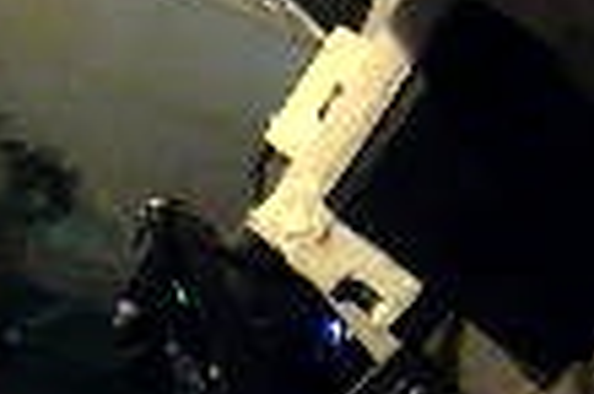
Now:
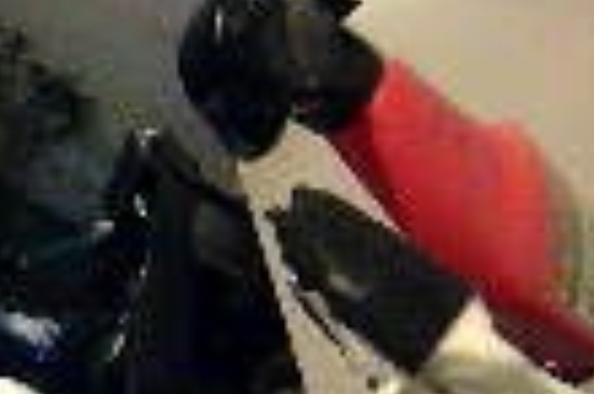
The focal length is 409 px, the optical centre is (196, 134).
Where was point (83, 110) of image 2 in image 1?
[69, 185]
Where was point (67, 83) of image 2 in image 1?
[46, 159]
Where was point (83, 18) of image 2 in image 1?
[53, 88]
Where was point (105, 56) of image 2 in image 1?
[81, 124]
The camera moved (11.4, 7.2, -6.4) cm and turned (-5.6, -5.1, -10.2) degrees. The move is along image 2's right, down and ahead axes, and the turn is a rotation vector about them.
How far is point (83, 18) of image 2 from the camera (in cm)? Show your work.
Match in image 1: (53, 88)
Lens distortion: small
Without the rotation = (53, 88) rotated by (5.6, 5.1, 10.2) degrees = (104, 27)
Parallax in x = 104 − 83 = 21 px
Pixels from centre = 104 − 196 = -92 px
Depth = (focal length × move right − pixels from centre × move ahead) ÷ parallax = (409 × 11.4 − (-92) × (-6.4)) ÷ 21 = (4662.6 − 588.8) ÷ 21 = 4073.8 ÷ 21 = 194.0 cm
